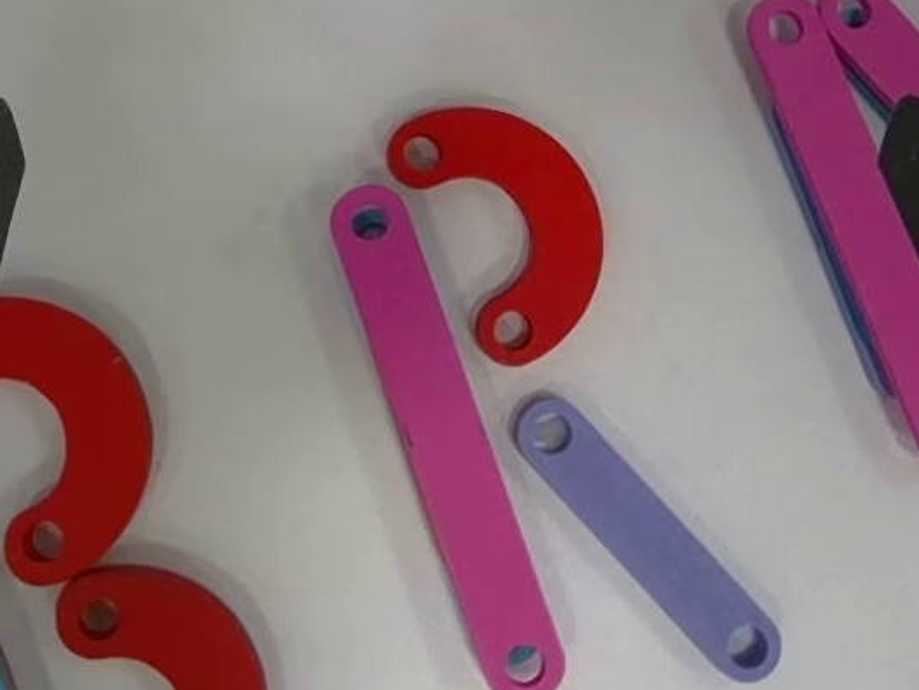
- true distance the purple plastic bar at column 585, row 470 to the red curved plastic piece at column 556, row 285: 0.047 m
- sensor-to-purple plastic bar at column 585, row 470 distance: 0.279 m
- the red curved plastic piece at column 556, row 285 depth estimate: 0.285 m
